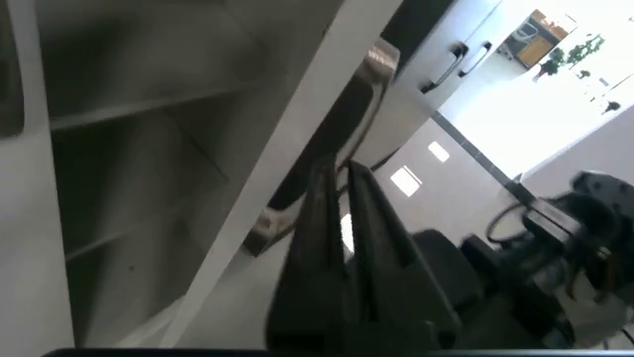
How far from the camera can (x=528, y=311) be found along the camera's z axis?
0.967 ft

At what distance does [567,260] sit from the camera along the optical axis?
0.303 metres

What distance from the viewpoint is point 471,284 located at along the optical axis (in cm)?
30.2

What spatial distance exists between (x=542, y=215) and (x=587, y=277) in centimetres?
7.9

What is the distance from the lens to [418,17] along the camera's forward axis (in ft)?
1.407

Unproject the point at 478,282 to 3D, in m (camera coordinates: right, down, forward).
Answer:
(0.153, 0.094, 0.303)

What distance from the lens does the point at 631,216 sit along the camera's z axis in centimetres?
29.0

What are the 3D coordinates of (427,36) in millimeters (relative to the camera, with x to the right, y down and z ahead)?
(160, -211, 463)

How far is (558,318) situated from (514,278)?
46 mm

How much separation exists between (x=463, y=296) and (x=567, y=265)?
0.111 metres

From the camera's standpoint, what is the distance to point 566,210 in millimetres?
305

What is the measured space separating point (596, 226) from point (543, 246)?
47 millimetres

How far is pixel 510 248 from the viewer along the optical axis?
0.331 metres

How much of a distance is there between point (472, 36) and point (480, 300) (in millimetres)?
578

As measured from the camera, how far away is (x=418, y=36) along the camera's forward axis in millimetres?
455

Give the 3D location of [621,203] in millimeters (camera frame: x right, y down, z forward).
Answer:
(283, 20, 298)

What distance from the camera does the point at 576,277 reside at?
31.4 centimetres
